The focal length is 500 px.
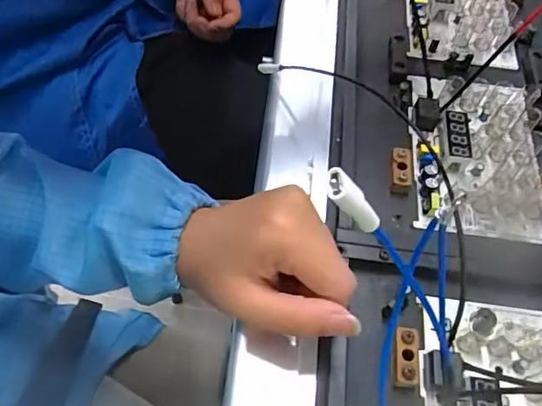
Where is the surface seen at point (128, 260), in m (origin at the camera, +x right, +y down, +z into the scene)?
(-0.076, 0.031, 0.267)

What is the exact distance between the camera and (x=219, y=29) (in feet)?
1.935

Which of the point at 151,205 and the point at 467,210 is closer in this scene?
the point at 151,205

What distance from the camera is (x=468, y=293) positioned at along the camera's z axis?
30.7 cm

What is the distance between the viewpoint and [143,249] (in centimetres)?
27.3

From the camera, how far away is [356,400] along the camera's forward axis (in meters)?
0.273

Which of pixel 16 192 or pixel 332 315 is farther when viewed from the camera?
pixel 16 192

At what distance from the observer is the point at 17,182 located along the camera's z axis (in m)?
0.305

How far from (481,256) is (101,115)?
1.472ft

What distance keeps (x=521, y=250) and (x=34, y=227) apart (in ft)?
1.005

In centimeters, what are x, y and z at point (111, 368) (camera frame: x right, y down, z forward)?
(-14.5, 15.0, 45.5)

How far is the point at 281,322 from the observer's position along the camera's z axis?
24.5 cm

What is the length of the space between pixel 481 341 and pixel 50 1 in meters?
0.515

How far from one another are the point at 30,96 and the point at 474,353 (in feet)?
1.729

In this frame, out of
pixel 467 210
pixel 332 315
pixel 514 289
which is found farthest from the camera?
pixel 467 210

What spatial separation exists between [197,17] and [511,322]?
0.466 metres

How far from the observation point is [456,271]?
0.307 m

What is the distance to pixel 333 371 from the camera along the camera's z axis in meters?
0.271

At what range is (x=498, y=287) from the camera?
1.013 feet

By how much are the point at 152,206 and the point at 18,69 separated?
391mm

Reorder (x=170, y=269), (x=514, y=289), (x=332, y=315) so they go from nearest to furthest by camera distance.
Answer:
1. (x=332, y=315)
2. (x=170, y=269)
3. (x=514, y=289)

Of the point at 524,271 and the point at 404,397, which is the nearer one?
the point at 404,397

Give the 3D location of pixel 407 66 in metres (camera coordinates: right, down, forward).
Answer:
(0.108, -0.109, 0.397)
